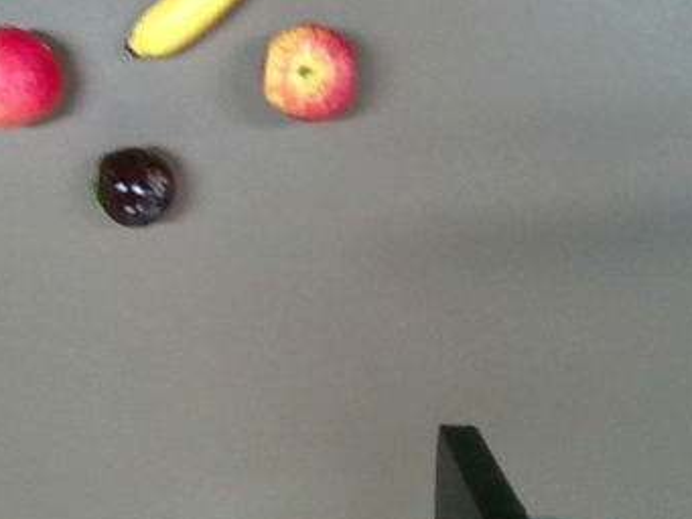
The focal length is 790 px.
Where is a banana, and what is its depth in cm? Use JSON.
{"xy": [181, 17], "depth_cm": 57.3}
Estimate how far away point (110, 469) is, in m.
0.659
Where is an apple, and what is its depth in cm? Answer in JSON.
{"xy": [309, 78], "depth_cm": 54.6}
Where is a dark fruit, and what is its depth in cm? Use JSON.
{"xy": [136, 181], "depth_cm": 57.6}
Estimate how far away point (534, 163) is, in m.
0.601
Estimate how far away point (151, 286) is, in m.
0.637
